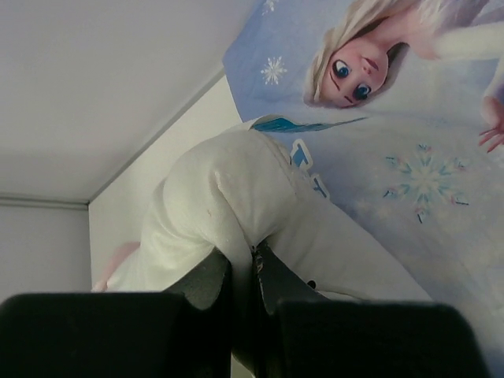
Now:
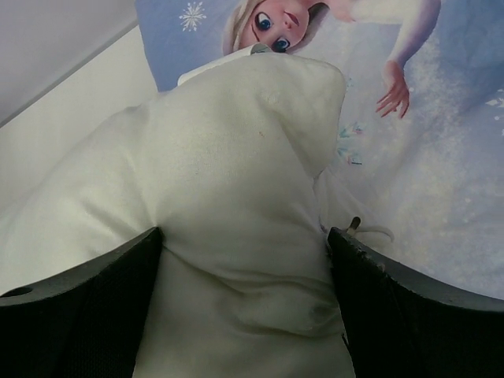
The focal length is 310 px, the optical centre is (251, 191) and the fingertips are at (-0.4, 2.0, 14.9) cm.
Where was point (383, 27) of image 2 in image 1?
[476, 63]
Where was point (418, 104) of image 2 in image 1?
out of view
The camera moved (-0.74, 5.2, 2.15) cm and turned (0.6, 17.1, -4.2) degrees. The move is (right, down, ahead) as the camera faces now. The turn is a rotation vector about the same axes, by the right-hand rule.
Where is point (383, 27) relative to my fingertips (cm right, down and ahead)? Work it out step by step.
In image 1: (476, 63)
Lens distortion: small
Without the rotation = (476, 63) rotated by (-0.6, -17.1, 4.2) degrees = (363, 97)
Shift in y = 97 - 27 = 70 px
Pixels from centre = 97 - 191 = -94 px
Depth = (focal length × move down - pixels from centre × move ahead) / shift = (310 × 5.2 - (-94) × 2.15) / 70 = (1612 - (-202.1)) / 70 = 1814.1 / 70 = 25.9 cm
Right of the camera ≈ 11.1 cm
Down from the camera ≈ -13.9 cm
Offset = (right, down, depth) - fingertips = (11.1, -13.9, 25.9) - (-0.4, 2.0, 14.9) = (11.5, -15.9, 11.0) cm
If I closed now, would that point be between the fingertips? no
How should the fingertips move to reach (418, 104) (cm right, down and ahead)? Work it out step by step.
In image 1: out of view, so can't triangulate
Estimated depth ≈ 22.5 cm
Right of the camera ≈ 12.3 cm
Down from the camera ≈ -6.4 cm
Offset = (right, down, depth) - fingertips = (12.3, -6.4, 22.5) - (-0.4, 2.0, 14.9) = (12.7, -8.4, 7.6) cm
If I closed now, would that point be between the fingertips? no
